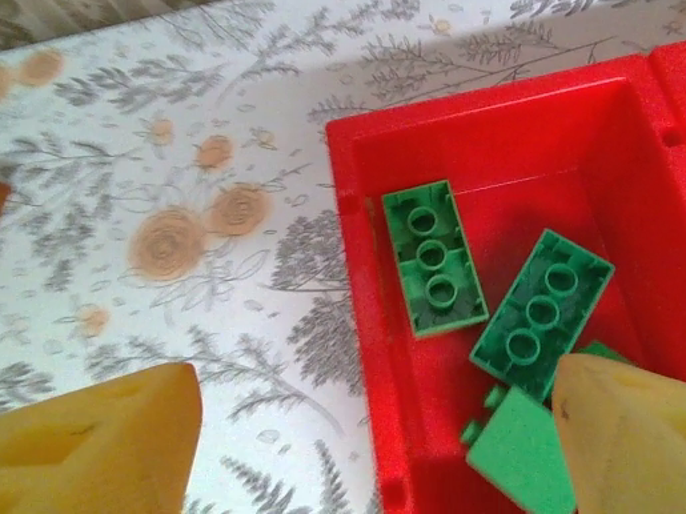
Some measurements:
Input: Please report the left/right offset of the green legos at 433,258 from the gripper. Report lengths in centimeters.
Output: 2.7 cm to the right
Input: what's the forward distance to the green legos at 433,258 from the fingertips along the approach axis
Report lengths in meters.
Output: 0.124 m
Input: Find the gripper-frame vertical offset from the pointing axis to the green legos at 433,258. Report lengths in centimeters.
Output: 5.3 cm down
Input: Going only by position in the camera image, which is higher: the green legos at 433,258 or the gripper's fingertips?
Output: the green legos at 433,258
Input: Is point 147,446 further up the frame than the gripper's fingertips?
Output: no
